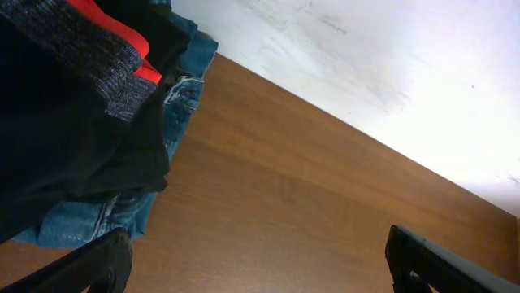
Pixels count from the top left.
[request] Would you say the jeans near x=175, y=107 is left or right of the gripper? Tell me briefly.
[reply] Should be left.
[request] Robot, how far forward along the gripper's axis is the jeans near x=175, y=107 from your fingertips, in centimeters? Tell me briefly.
[reply] 23 cm in the pointing direction.
[request] From the tips of the fingers, how far is it to the black fabric near x=65, y=137, in centimeters? Tell me briefly.
[reply] The fingertips are 13 cm from the black fabric near x=65, y=137.
